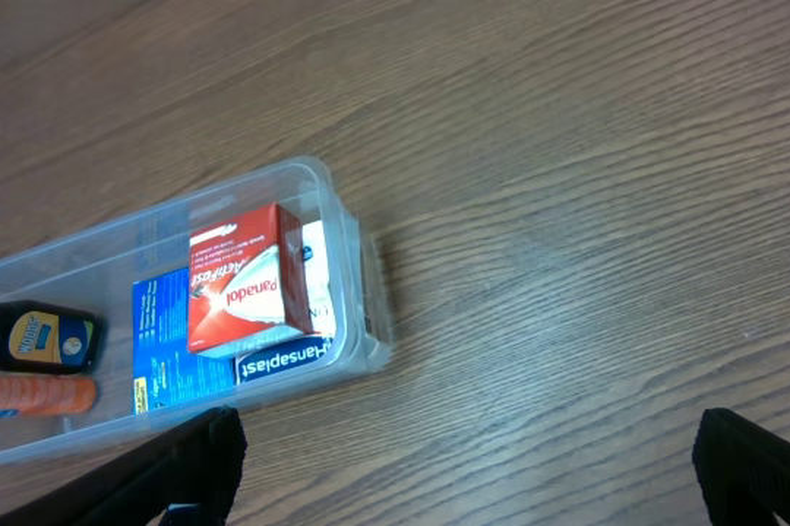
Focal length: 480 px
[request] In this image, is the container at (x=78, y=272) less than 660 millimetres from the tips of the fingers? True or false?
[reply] True
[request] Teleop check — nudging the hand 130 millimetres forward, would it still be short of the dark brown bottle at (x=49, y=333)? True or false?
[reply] True
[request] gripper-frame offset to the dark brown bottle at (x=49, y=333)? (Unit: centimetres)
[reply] left: 31.9, then down: 13.0, then forward: 23.1
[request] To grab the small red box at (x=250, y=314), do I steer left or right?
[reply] left
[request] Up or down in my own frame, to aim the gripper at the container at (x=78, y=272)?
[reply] down
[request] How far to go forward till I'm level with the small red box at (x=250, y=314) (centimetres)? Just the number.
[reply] 18.2
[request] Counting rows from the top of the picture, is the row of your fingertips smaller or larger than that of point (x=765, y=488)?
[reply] Smaller
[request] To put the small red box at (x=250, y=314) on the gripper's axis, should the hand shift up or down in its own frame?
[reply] down
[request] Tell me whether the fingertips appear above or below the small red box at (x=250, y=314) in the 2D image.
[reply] Below
